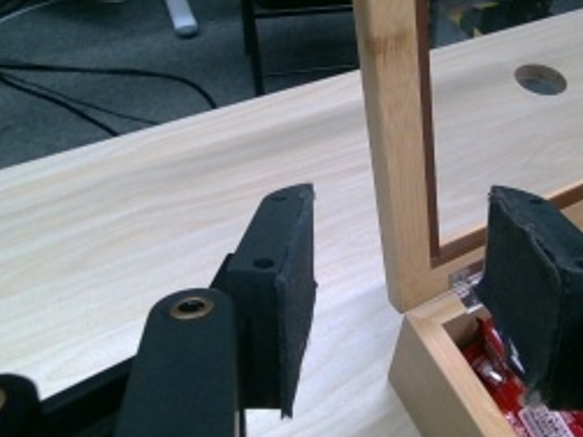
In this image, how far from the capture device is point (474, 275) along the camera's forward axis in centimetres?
23.5

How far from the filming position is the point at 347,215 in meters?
0.358

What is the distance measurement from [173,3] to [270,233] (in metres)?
1.792

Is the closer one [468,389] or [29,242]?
[468,389]

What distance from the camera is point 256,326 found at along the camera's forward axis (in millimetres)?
78

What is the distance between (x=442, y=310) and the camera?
22.5 cm

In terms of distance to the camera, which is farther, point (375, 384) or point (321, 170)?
point (321, 170)

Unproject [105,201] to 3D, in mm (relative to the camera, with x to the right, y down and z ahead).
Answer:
(-129, -13, 375)

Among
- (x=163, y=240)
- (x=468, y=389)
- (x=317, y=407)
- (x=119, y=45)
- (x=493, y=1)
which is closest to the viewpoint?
(x=493, y=1)

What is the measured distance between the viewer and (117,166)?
1.304ft

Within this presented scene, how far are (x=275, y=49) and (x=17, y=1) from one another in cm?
90.5

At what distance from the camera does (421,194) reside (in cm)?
20.2

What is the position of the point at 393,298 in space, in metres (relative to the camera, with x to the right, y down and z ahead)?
(0.047, 0.037, 0.228)

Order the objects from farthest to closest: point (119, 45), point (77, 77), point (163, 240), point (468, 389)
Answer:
point (119, 45)
point (77, 77)
point (163, 240)
point (468, 389)

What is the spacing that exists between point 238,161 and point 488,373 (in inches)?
9.47

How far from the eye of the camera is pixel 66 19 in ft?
5.639

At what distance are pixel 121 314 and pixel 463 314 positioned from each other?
7.94 inches

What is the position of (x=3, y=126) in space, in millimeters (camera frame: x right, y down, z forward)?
(-731, -237, 1391)

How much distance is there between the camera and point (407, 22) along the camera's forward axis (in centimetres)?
16.6

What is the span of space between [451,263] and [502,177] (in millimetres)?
46

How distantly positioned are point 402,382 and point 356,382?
0.032 m

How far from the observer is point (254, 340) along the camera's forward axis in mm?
78

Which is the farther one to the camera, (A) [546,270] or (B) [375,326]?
(B) [375,326]
